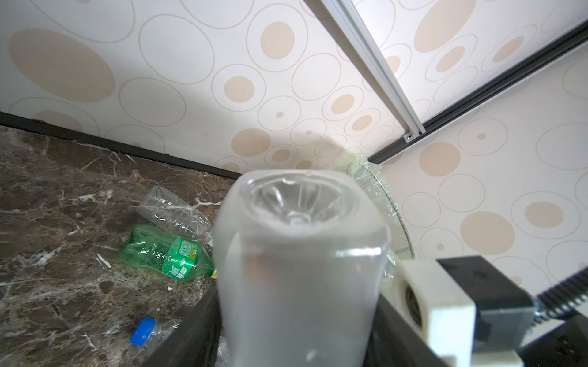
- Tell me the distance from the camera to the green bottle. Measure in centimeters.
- 31.7 cm
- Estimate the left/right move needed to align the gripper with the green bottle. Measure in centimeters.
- left 20.2 cm
